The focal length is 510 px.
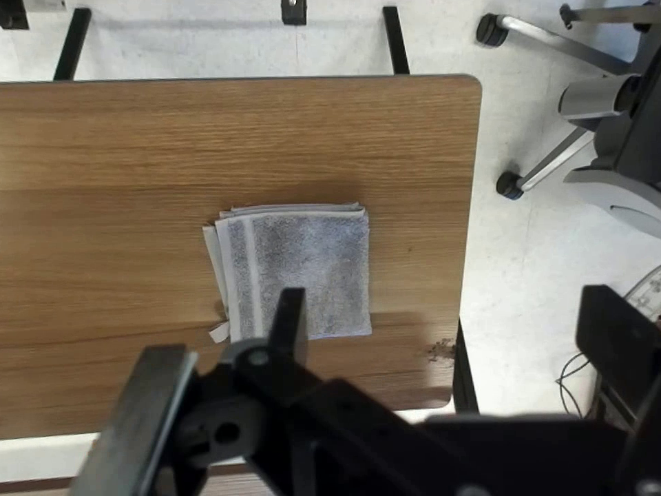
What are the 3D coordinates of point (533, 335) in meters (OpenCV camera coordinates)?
(0.604, 0.260, 1.470)

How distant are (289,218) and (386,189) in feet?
0.364

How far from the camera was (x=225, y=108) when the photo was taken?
0.518m

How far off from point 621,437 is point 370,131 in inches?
18.39

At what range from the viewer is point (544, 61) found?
1.143 meters

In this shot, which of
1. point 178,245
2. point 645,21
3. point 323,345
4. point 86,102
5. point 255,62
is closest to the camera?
point 86,102

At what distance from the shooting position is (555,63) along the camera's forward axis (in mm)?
1146

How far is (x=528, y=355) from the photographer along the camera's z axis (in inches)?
59.34

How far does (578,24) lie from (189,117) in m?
0.933

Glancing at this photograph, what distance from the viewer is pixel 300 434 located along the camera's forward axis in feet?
0.302

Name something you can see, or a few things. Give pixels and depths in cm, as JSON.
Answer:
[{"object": "towel", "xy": [326, 262], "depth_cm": 56.7}]

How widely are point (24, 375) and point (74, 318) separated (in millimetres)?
115

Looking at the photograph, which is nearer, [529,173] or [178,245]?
[178,245]

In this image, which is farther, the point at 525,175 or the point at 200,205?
the point at 525,175

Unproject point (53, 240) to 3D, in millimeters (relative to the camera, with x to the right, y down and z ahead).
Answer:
(-303, -8, 575)

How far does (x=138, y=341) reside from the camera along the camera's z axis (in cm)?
63.5

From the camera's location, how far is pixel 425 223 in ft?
1.871

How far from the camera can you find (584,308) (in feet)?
0.506
